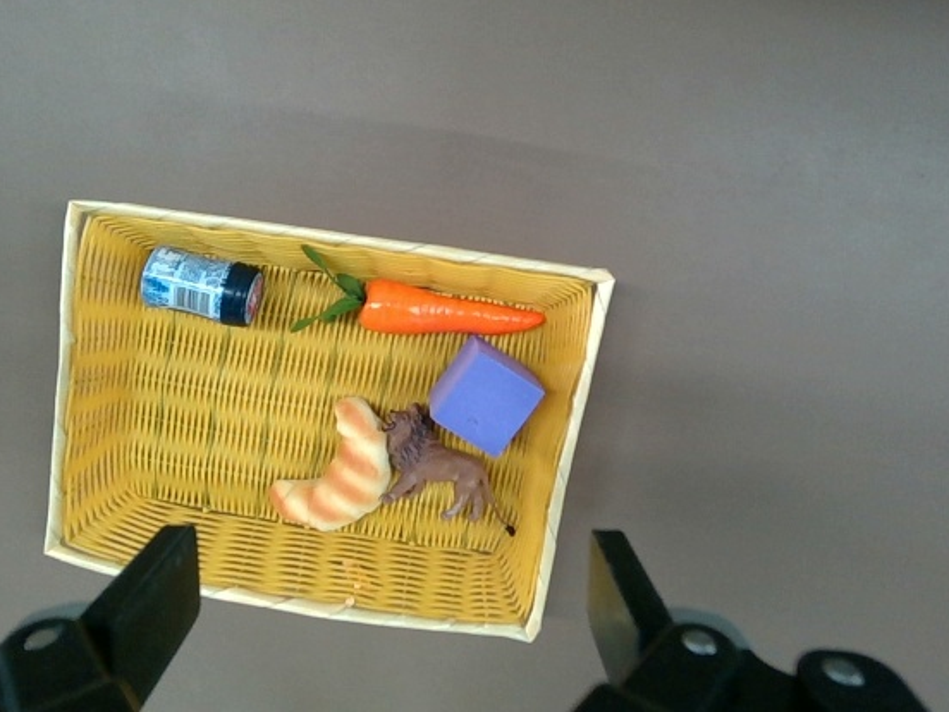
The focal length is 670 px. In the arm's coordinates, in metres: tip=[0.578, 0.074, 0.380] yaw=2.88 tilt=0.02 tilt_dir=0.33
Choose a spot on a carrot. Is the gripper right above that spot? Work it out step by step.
Carrot: pixel (449, 308)
Spot straight below the gripper: (432, 322)
Gap right in the image ≈ 0.013 m
Gap up in the image ≈ 0.011 m
Image right, in the arm's axes = (cos(yaw), sin(yaw)) = (cos(2.88), sin(2.88)) = (-0.966, 0.259)
Image up, in the arm's axes = (-sin(yaw), cos(yaw)) = (-0.259, -0.966)
Move = gap right × image right + gap up × image up = 0.013 × (-0.966, 0.259) + 0.011 × (-0.259, -0.966) = (-0.015, -0.007) m
Goal = tip + move = (0.578, 0.074) + (-0.015, -0.007) = (0.563, 0.067) m
Length of the move = √((-0.015)² + (-0.007)²) = 0.017 m
Lined up (within 0.02 m)? 0.017 < 0.02, so yes
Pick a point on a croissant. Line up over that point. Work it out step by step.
Croissant: pixel (336, 468)
Spot straight below the gripper: (432, 322)
Gap right in the image ≈ -0.078 m
Gap up in the image ≈ -0.117 m
Image right, in the arm's axes = (cos(yaw), sin(yaw)) = (cos(2.88), sin(2.88)) = (-0.966, 0.259)
Image up, in the arm's axes = (-sin(yaw), cos(yaw)) = (-0.259, -0.966)
Move = gap right × image right + gap up × image up = -0.078 × (-0.966, 0.259) + (-0.117) × (-0.259, -0.966) = (0.106, 0.093) m
Goal = tip + move = (0.578, 0.074) + (0.106, 0.093) = (0.684, 0.167) m
Length of the move = √(0.106² + 0.093²) = 0.141 m
Already lined up (within 0.02 m)? 0.141 ≥ 0.02, so no
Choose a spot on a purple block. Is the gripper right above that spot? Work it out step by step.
Purple block: pixel (487, 396)
Spot straight below the gripper: (432, 322)
Gap right in the image ≈ 0.040 m
Gap up in the image ≈ -0.049 m
Image right, in the arm's axes = (cos(yaw), sin(yaw)) = (cos(2.88), sin(2.88)) = (-0.966, 0.259)
Image up, in the arm's axes = (-sin(yaw), cos(yaw)) = (-0.259, -0.966)
Move = gap right × image right + gap up × image up = 0.040 × (-0.966, 0.259) + (-0.049) × (-0.259, -0.966) = (-0.026, 0.058) m
Goal = tip + move = (0.578, 0.074) + (-0.026, 0.058) = (0.552, 0.132) m
Length of the move = √((-0.026)² + 0.058²) = 0.064 m
Lined up (within 0.02 m)? 0.064 ≥ 0.02, so no
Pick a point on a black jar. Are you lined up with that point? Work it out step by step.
Black jar: pixel (202, 282)
Spot straight below the gripper: (432, 322)
Gap right in the image ≈ -0.167 m
Gap up in the image ≈ 0.035 m
Image right, in the arm's axes = (cos(yaw), sin(yaw)) = (cos(2.88), sin(2.88)) = (-0.966, 0.259)
Image up, in the arm's axes = (-sin(yaw), cos(yaw)) = (-0.259, -0.966)
Move = gap right × image right + gap up × image up = -0.167 × (-0.966, 0.259) + 0.035 × (-0.259, -0.966) = (0.152, -0.077) m
Goal = tip + move = (0.578, 0.074) + (0.152, -0.077) = (0.730, -0.003) m
Length of the move = √(0.152² + (-0.077)²) = 0.170 m
Lined up (within 0.02 m)? 0.170 ≥ 0.02, so no
